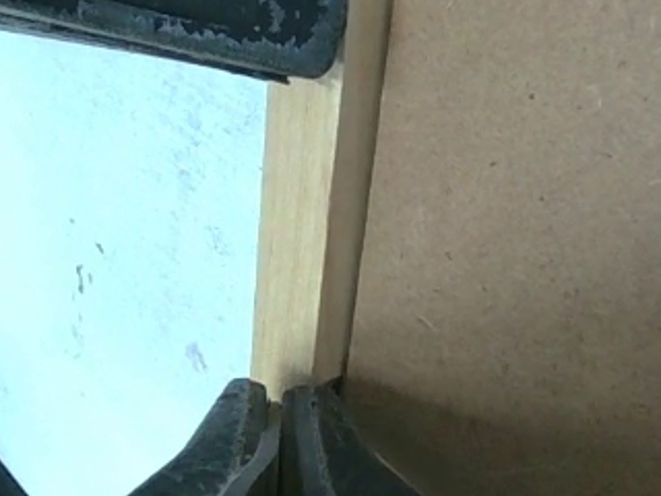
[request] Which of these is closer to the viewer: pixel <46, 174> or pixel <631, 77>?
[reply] Pixel <631, 77> is closest.
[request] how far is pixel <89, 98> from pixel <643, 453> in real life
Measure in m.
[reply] Roughly 0.138 metres.
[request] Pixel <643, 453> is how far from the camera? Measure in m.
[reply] I'd estimate 0.124 metres.
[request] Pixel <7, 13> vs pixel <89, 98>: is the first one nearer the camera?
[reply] yes
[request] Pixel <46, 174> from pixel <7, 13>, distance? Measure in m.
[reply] About 0.114 metres apart.
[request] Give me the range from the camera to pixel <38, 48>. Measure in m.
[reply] 0.211 metres from the camera.
